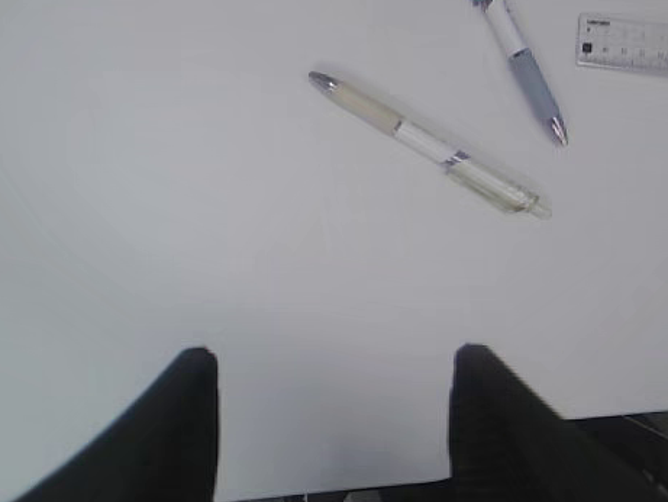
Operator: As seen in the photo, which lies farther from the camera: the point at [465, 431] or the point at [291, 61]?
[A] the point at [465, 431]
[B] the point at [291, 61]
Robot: B
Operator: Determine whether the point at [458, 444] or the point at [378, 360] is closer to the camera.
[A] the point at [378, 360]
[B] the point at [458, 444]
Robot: B
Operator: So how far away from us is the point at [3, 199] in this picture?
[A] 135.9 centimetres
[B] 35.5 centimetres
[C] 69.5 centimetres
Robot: B
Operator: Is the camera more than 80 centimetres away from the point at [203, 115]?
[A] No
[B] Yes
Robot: A
